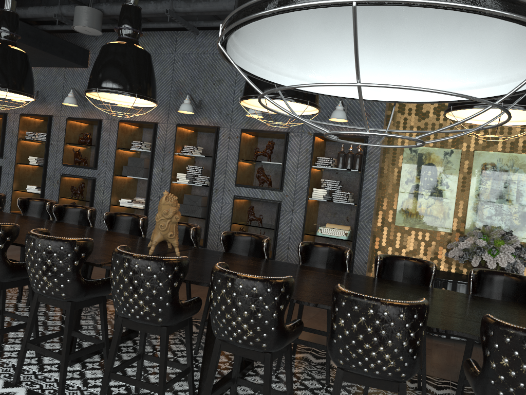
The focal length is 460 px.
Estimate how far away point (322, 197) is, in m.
6.33
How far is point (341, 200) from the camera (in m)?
6.28
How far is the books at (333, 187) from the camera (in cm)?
631.4
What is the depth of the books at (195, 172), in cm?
711.7
